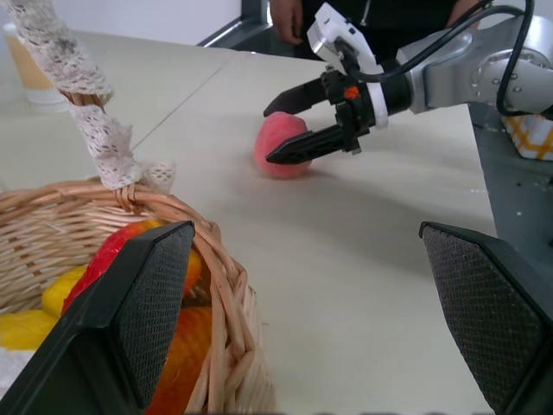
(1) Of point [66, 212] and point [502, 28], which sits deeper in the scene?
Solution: point [502, 28]
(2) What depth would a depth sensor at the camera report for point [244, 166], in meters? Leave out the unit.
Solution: 0.358
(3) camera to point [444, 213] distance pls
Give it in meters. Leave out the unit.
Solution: 0.315
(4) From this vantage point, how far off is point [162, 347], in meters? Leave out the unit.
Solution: 0.077
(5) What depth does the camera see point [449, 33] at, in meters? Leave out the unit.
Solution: 0.243
